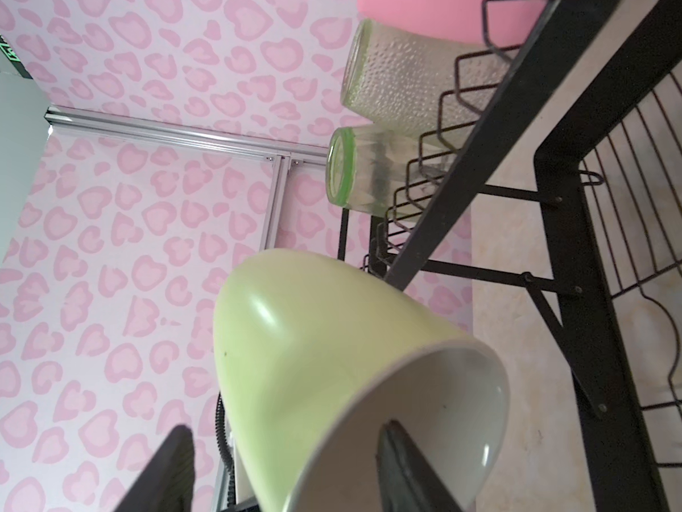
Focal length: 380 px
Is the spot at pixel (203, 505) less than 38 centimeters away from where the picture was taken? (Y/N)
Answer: N
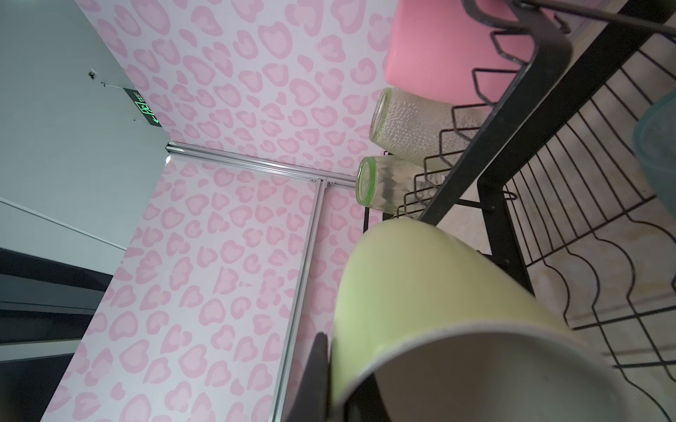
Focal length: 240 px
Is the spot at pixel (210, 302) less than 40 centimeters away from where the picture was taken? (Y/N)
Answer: N
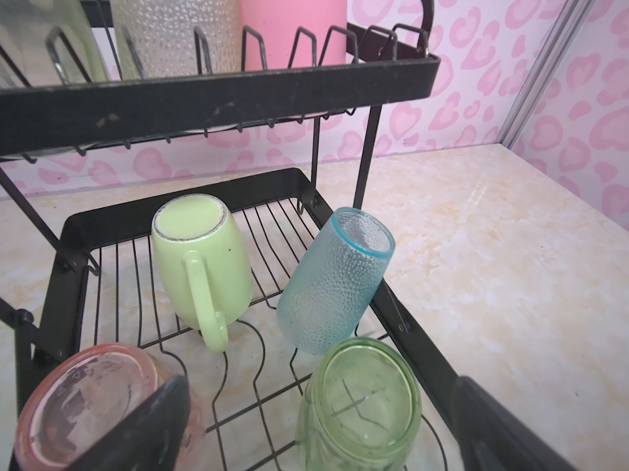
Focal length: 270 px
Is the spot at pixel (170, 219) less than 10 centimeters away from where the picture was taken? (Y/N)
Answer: N
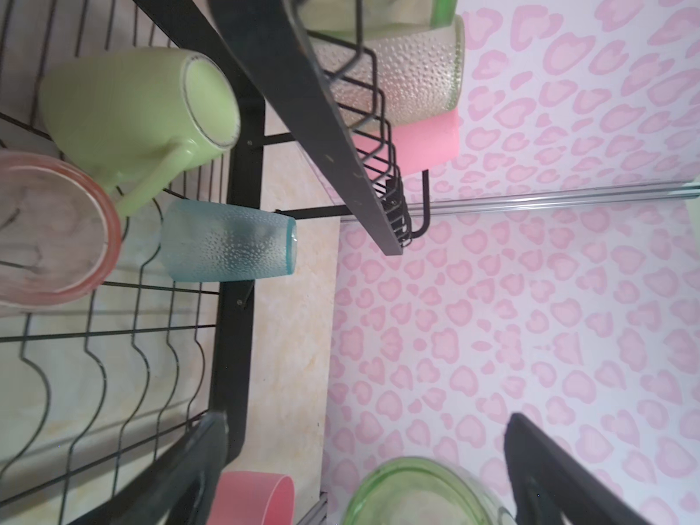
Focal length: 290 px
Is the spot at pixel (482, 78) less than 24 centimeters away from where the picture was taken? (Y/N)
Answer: N
